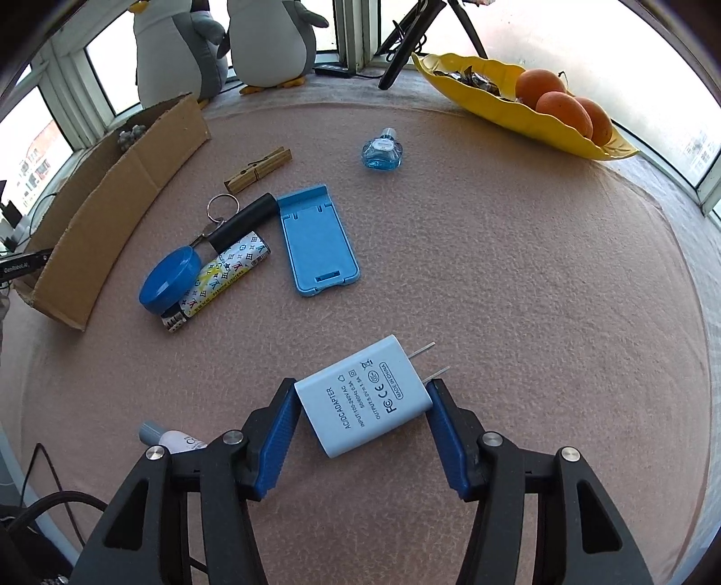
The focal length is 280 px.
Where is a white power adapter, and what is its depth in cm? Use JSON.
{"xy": [364, 396], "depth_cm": 10.4}
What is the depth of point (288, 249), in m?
0.160
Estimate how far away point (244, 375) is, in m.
0.134
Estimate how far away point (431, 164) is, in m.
0.197
